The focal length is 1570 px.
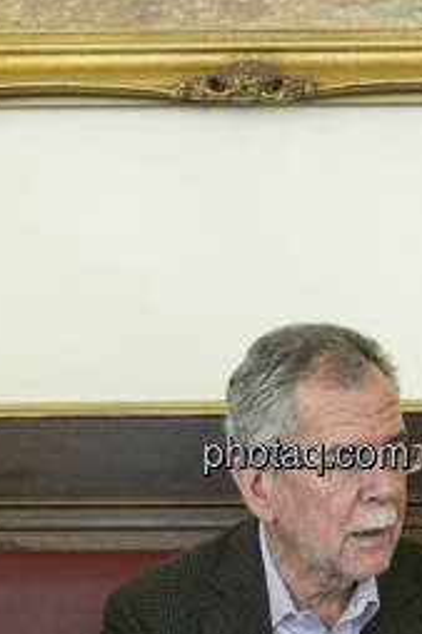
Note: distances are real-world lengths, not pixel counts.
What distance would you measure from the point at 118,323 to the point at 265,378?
22.9 inches

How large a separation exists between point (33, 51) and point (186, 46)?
263mm

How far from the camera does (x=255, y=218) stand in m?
2.71

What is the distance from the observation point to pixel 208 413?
103 inches

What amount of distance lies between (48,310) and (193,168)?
0.35 meters

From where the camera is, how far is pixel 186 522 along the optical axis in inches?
104

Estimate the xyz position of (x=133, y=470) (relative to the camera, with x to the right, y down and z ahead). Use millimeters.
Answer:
(-128, 256, 2644)

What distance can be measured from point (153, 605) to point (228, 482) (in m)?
0.46

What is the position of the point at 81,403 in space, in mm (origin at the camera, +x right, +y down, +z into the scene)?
(-221, 147, 2711)

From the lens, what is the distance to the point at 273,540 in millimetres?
2234

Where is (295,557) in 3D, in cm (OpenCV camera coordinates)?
(12, 33, 218)

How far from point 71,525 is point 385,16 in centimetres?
102

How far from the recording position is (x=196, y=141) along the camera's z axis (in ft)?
8.94

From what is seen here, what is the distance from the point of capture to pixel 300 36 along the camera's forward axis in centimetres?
267

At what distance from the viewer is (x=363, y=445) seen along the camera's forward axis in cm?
212

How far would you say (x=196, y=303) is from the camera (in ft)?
8.90

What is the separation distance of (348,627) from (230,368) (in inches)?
24.4

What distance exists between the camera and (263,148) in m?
2.71
